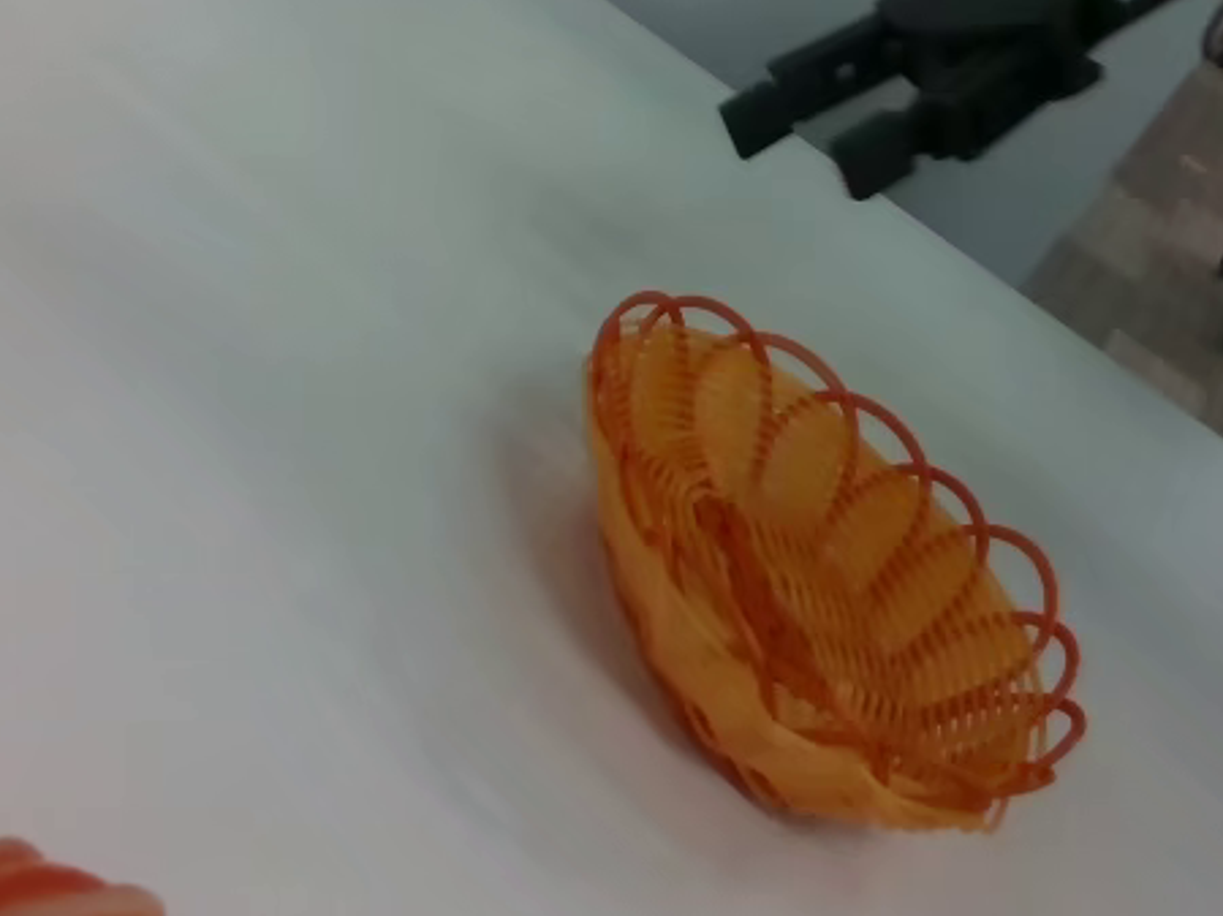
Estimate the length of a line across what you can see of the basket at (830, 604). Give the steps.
True size ≈ 15.2 cm
Edges: (586, 393), (1027, 792)
Size in pixels = √((1027 - 586)² + (792 - 393)²) = 595 px
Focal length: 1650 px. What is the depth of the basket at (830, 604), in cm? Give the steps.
Distance from the camera = focal length × true size / size in pixels = 1650 × 15.2 / 595 = 42.2 cm
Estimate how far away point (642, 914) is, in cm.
35.9
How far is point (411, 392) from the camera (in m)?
0.48
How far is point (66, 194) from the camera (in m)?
0.47
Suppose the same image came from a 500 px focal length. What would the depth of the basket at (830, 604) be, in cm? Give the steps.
Distance from the camera = focal length × true size / size in pixels = 500 × 15.2 / 595 = 12.8 cm
